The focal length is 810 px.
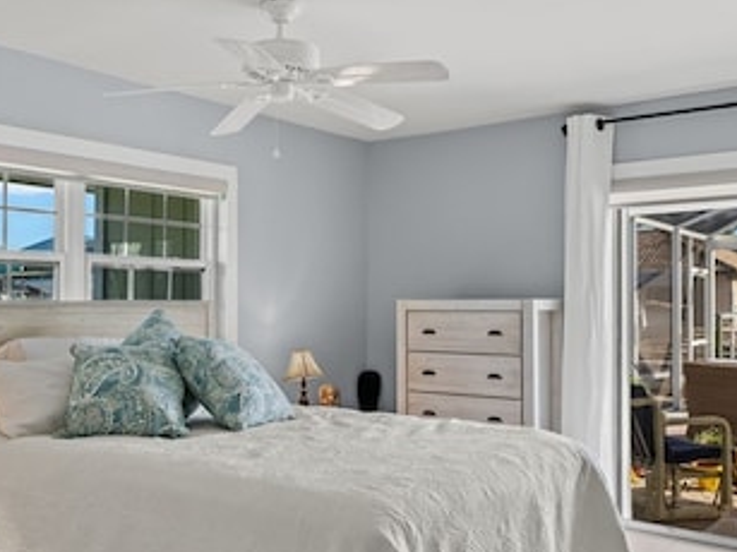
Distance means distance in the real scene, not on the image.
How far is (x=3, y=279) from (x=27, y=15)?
1219 mm

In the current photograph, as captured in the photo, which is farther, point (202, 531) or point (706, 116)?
point (706, 116)

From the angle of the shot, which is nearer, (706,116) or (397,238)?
(706,116)

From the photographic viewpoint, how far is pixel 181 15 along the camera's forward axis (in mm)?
3300

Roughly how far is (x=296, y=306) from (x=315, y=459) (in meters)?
2.78

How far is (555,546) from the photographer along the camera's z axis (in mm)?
2654

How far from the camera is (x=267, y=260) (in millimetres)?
5070

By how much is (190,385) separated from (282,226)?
80.1 inches

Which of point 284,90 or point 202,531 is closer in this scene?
point 202,531

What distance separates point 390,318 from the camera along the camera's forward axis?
592 centimetres

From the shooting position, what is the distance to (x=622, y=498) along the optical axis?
5143 millimetres

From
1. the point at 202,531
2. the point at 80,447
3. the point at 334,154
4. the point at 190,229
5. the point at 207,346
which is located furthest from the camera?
the point at 334,154

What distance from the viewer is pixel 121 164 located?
4122 mm

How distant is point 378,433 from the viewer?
3.12 meters

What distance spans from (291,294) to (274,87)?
2.32 m

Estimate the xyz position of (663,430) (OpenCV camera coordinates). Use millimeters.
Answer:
(1732, 929, 5008)

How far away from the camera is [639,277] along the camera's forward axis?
5184mm

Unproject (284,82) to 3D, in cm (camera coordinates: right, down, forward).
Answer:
(-33, -73, 306)

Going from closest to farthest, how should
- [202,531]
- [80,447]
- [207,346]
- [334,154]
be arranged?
[202,531], [80,447], [207,346], [334,154]

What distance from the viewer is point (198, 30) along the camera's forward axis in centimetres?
348

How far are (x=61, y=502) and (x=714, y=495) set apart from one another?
12.9 ft

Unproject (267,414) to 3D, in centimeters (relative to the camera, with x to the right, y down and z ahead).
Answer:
(-43, 58, 336)

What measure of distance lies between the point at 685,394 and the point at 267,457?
10.7 ft
